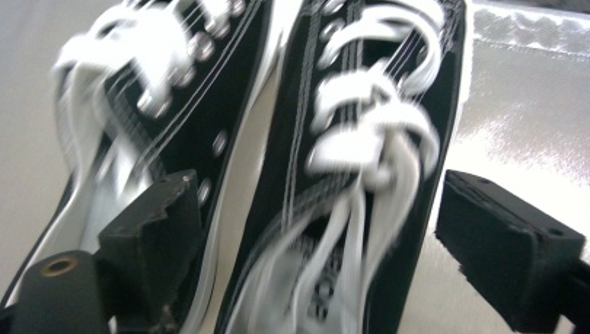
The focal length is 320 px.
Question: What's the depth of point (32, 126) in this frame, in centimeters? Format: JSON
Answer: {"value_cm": 38.4}

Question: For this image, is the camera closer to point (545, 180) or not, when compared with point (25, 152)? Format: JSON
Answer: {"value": true}

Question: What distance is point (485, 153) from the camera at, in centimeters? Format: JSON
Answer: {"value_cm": 33.5}

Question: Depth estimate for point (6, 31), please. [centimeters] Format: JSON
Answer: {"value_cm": 41.9}

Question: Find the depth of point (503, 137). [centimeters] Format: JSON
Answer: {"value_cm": 33.7}

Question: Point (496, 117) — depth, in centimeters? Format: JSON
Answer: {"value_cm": 34.2}

